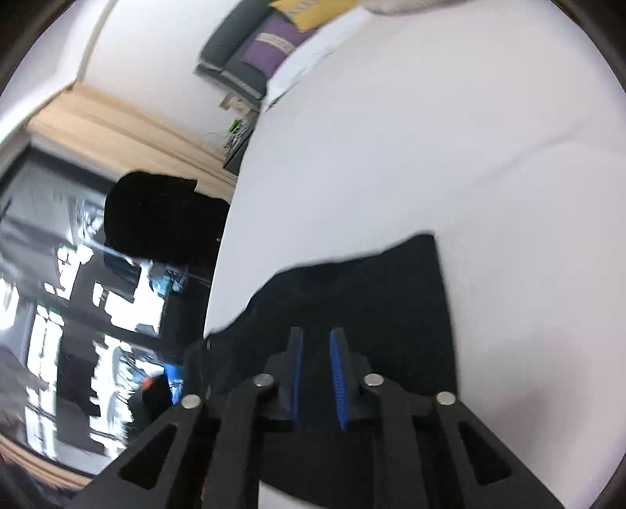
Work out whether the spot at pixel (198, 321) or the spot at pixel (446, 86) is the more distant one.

The spot at pixel (198, 321).

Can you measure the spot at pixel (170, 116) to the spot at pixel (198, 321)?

Roughly 182.9 centimetres.

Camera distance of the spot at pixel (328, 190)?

Roughly 36.1 centimetres.

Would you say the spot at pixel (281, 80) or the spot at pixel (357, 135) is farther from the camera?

The spot at pixel (281, 80).

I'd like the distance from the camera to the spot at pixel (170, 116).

Roughly 160.2 centimetres.

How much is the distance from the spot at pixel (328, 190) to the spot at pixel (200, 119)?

Roughly 211.2 centimetres.

